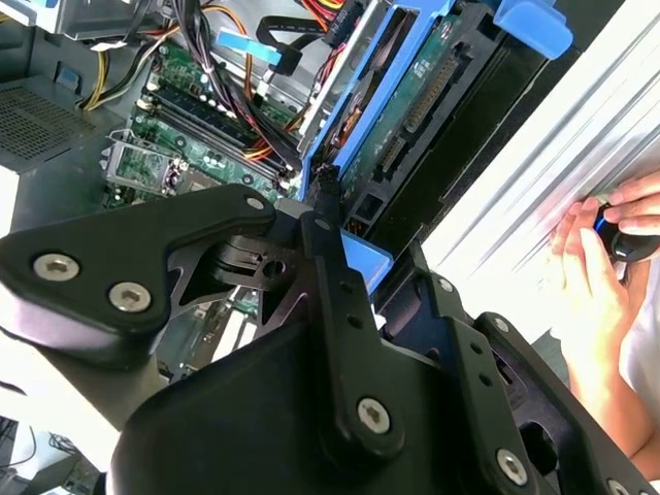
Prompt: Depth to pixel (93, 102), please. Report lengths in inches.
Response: The depth is 14.9 inches.

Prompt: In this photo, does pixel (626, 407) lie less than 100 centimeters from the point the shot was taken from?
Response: yes

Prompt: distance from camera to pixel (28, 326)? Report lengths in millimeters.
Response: Estimated at 60 millimeters.

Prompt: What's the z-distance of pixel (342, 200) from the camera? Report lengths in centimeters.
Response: I'd say 14.2 centimeters.

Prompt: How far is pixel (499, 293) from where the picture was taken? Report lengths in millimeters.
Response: It's 490 millimeters away.

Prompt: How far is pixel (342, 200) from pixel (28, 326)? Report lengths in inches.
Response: 3.9 inches or so.

